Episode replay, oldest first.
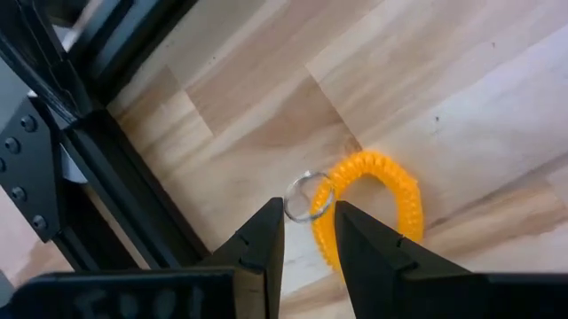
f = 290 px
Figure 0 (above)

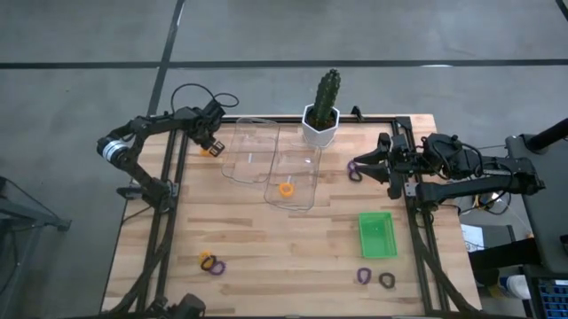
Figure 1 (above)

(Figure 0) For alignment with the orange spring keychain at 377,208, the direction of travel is right.
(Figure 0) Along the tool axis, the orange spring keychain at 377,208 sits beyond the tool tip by 15 mm.
